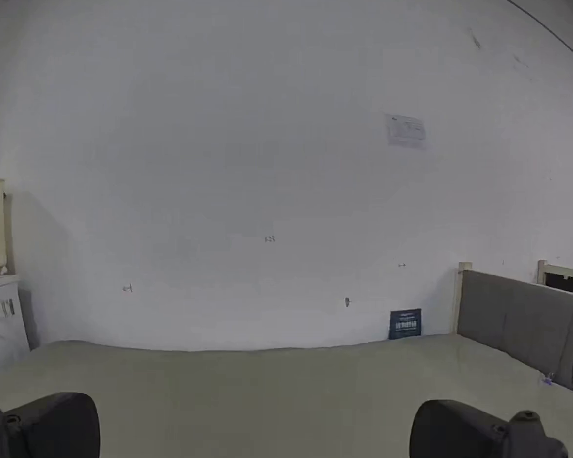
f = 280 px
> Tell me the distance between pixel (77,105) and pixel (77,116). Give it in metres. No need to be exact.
Roughly 0.06 metres in a straight line.
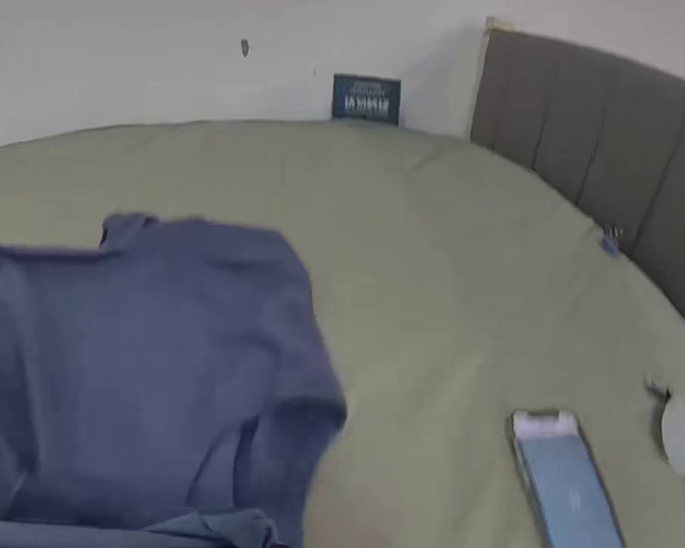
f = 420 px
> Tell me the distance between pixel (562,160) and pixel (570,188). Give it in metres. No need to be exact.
Roughly 0.06 metres in a straight line.
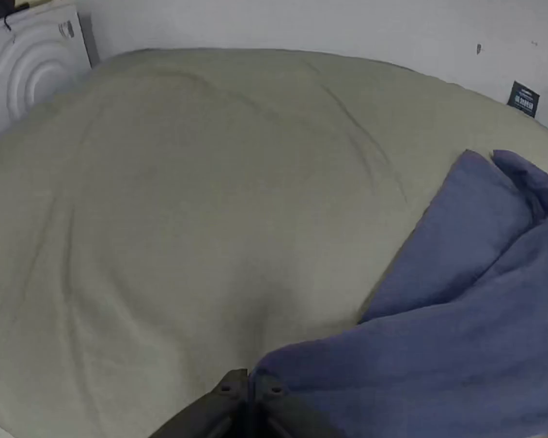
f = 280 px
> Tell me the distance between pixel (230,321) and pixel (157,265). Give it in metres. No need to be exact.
Roughly 0.08 metres in a straight line.
